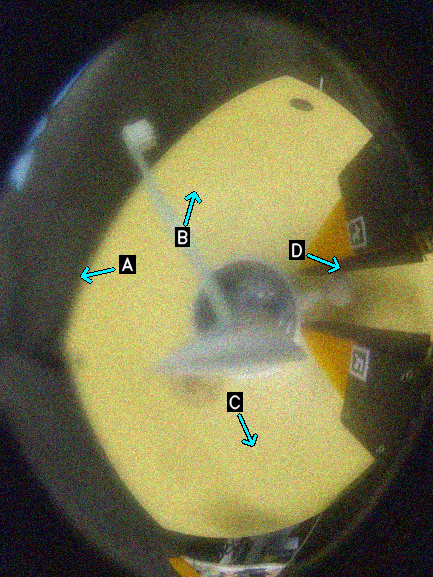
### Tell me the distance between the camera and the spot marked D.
3.9 in from the camera.

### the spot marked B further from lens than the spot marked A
no

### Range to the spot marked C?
I'd estimate 7.6 in.

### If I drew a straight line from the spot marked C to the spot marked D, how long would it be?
That's roughly 9.7 in.

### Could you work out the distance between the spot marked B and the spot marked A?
Close to 19.8 in.

